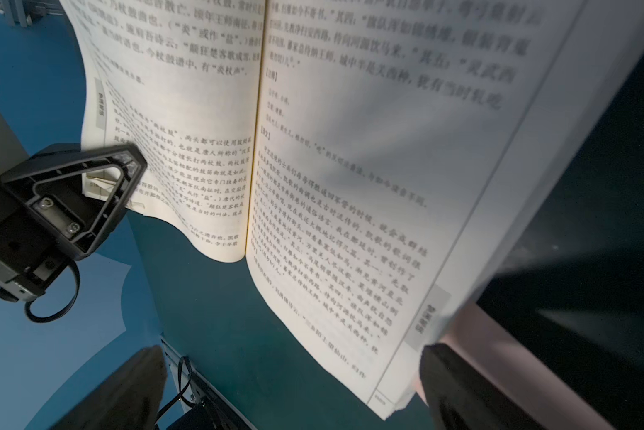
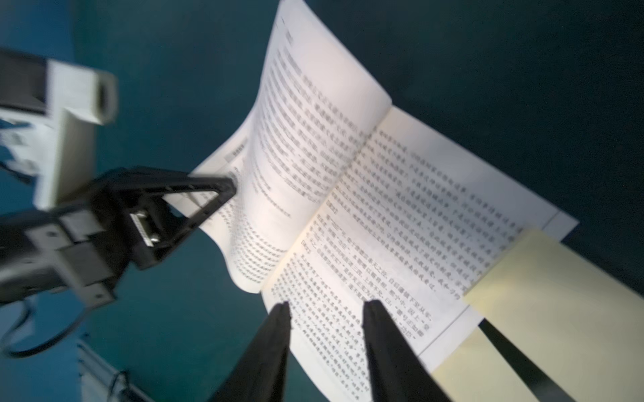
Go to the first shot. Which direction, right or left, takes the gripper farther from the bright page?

right

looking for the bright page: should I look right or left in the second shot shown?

right

